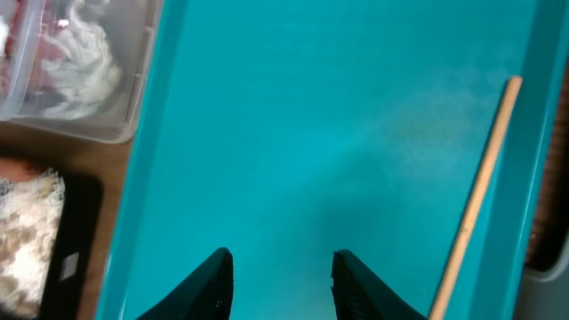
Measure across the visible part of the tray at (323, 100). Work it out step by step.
Actual size ≈ 30.6 cm
Opposite edges: (132, 160), (543, 160)
Size in the image = 543 - 132 = 411 px
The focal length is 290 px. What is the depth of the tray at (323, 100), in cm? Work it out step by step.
Distance = focal length * actual size / size in the image = 290 * 30.6 / 411 = 21.6 cm
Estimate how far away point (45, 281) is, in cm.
26.7
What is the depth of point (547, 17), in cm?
17.6
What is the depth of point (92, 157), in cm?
29.9
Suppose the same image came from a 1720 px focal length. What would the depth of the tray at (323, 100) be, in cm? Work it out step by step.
Distance = focal length * actual size / size in the image = 1720 * 30.6 / 411 = 128.1 cm
